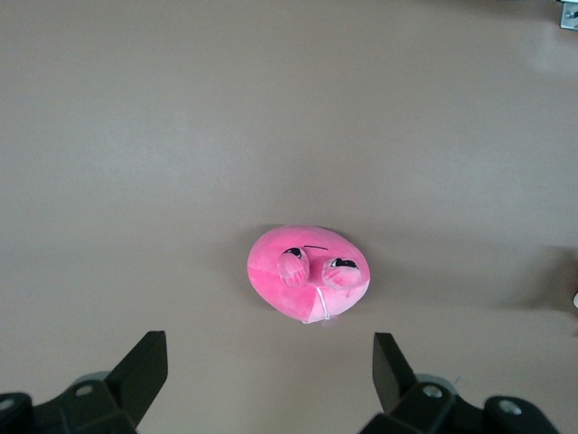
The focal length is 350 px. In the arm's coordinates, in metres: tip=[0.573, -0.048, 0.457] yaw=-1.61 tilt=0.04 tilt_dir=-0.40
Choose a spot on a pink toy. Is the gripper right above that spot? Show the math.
Pink toy: at (308, 271)
Spot straight below the gripper: (281, 258)
Error right in the image ≈ 0.035 m
Error up in the image ≈ -0.020 m
Image right, in the arm's axes = (cos(yaw), sin(yaw)) = (cos(-1.61), sin(-1.61)) = (-0.039, -0.999)
Image up, in the arm's axes = (-sin(yaw), cos(yaw)) = (0.999, -0.039)
Move = error right × image right + error up × image up = 0.035 × (-0.039, -0.999) + (-0.020) × (0.999, -0.039) = (-0.021, -0.034) m
Target = tip + move = (0.573, -0.048) + (-0.021, -0.034) = (0.552, -0.082) m
Distance to move = √((-0.021)² + (-0.034)²) = 0.040 m
Lined up (within 0.02 m)? 0.040 ≥ 0.02, so no
